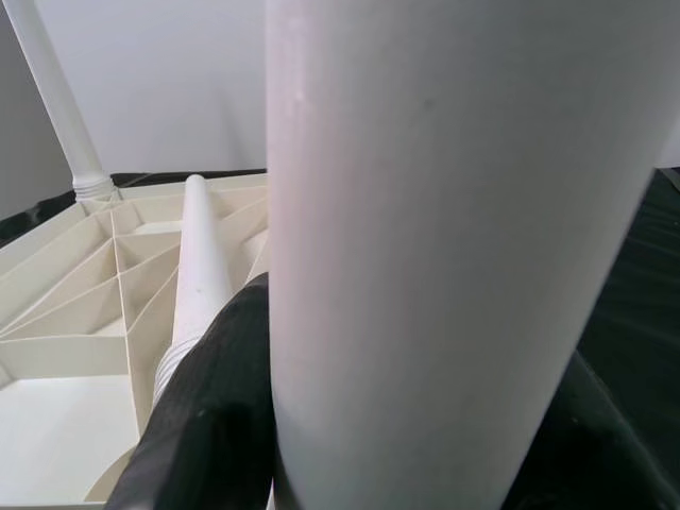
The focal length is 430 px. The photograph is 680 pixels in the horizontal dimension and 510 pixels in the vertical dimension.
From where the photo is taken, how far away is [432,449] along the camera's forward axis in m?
0.054

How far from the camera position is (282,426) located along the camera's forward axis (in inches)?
2.33

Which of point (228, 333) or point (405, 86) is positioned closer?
point (405, 86)

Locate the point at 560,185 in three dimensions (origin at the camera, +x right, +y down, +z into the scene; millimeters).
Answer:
(24, -7, 47)

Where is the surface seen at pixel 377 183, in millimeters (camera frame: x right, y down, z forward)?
(4, -7, 49)

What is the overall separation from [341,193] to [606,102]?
0.096ft

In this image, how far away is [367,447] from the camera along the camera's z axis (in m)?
0.054

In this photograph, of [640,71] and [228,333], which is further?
[228,333]

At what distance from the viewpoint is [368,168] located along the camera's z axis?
4.8 cm

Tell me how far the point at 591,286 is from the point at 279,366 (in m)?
0.043

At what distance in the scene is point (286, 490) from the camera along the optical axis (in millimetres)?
62

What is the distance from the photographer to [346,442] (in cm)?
5.4

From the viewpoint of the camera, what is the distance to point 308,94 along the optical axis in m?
0.049

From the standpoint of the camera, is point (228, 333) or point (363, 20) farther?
point (228, 333)

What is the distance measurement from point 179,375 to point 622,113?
63mm

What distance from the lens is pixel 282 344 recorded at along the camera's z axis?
0.055 metres

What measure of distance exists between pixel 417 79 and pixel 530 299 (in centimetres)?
3.0

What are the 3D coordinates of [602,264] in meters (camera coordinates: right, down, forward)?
(0.035, 0.002, 0.057)

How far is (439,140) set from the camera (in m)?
0.045

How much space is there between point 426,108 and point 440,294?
0.86 inches
